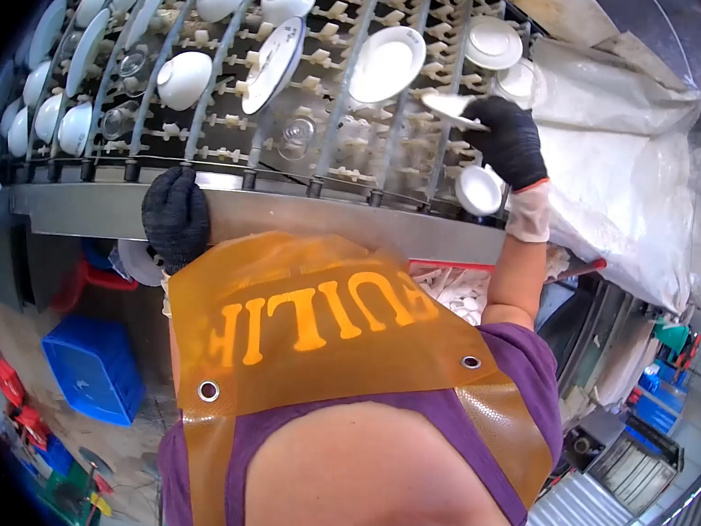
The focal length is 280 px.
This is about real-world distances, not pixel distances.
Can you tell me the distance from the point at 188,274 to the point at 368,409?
226mm

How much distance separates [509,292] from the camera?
0.34 metres

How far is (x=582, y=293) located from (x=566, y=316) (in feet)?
0.75

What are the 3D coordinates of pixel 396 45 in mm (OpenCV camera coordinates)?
(58, -341, 337)

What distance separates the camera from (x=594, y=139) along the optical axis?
0.45 metres

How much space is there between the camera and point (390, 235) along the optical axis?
0.45m

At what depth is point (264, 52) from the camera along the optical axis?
0.33m

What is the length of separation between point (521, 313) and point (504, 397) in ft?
0.71

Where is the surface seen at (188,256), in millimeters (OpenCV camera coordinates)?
(-207, -7, 313)

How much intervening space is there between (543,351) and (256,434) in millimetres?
277

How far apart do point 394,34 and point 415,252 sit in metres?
0.39

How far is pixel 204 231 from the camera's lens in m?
0.33

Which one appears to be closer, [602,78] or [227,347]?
[227,347]

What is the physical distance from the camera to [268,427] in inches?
5.40

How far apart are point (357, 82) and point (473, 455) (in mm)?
493

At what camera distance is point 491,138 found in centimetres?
27.1

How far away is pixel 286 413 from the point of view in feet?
0.47

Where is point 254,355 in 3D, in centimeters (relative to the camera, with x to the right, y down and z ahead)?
(-7.0, 6.5, 18.4)

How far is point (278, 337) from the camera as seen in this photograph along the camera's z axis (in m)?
0.20
